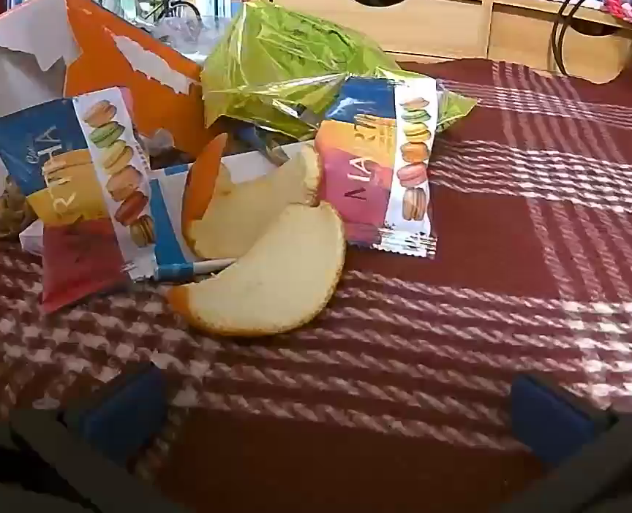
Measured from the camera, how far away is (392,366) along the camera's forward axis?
0.538ft

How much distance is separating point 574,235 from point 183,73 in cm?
20.6

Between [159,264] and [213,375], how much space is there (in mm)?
57

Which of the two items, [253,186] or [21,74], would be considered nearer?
[253,186]

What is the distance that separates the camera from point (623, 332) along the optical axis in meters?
0.175

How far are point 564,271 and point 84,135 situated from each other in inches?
7.68

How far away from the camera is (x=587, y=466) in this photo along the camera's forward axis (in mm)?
67

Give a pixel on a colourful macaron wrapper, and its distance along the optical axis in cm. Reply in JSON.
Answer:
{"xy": [92, 187], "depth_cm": 17.7}

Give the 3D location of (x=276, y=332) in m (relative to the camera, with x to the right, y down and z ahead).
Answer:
(-0.013, 0.024, 0.173)

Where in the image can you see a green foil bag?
[290,70]

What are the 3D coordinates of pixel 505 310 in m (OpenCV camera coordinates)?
(0.068, 0.020, 0.188)

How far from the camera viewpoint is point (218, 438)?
0.462 ft

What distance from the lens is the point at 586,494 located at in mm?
62

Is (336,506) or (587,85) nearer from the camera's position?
(336,506)

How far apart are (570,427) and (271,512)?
0.238 feet

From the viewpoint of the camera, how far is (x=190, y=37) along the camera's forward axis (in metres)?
0.318

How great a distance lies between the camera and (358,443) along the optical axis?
0.460 ft

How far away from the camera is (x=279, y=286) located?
0.181 meters

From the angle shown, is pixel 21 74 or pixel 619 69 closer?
pixel 21 74

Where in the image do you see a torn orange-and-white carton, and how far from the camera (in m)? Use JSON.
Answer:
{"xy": [85, 63], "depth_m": 0.196}
